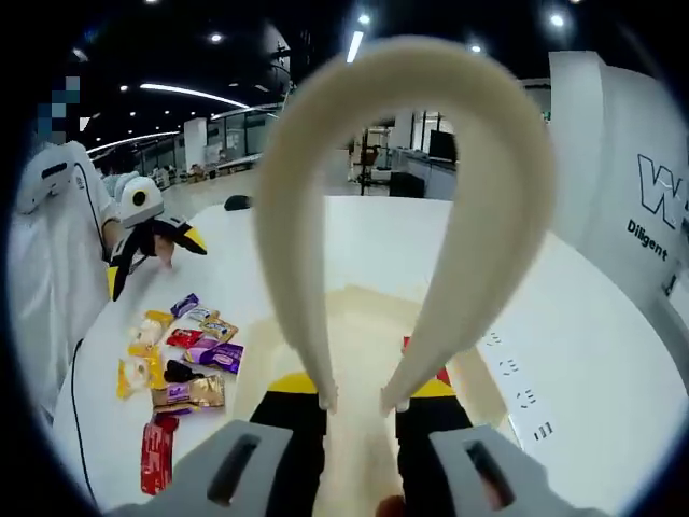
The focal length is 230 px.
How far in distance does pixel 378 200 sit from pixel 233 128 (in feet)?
19.977

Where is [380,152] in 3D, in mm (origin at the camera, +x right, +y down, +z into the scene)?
(474, -2309, 4091)

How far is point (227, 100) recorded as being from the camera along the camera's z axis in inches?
153.32

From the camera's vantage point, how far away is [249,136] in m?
4.626

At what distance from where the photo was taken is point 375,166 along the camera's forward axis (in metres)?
4.106

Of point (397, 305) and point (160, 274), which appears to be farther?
point (160, 274)

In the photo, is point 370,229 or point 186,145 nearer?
point 370,229

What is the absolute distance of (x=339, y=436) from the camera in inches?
5.15

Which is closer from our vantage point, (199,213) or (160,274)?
(160,274)

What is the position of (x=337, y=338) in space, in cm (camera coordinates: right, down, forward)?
(-1.8, 6.7, 21.0)

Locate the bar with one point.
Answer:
[410, 345]

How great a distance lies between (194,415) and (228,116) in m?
6.667

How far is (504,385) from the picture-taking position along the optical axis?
0.527 feet

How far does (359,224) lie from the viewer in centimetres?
47.6

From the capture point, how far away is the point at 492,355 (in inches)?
7.59

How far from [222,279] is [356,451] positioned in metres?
0.280

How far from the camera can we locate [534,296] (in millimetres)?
284

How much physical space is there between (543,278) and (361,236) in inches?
14.80
